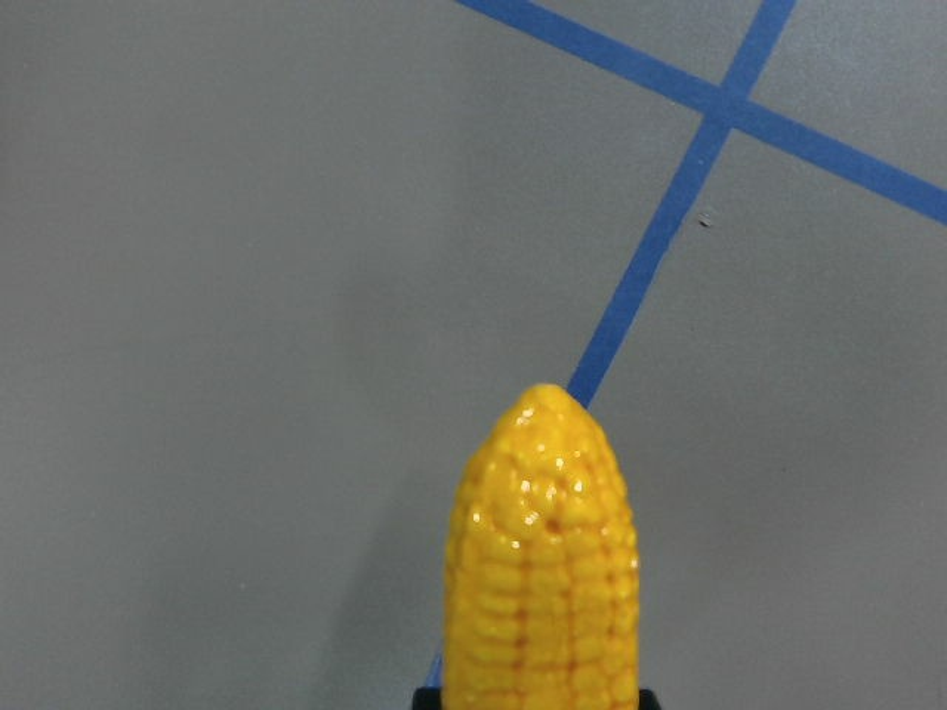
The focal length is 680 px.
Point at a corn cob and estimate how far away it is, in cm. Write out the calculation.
Position in the image: (540, 576)
Endpoints: (446, 546), (634, 549)
Span in the image = √((634 − 446)² + (549 − 546)²) = 188 px
Actual span ≈ 3.8 cm
Depth = focal length × actual span ÷ span in the image = 680 × 3.8 ÷ 188 = 13.7 cm
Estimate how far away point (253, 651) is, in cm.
26.0
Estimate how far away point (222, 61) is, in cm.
24.7
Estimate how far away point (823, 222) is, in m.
0.232
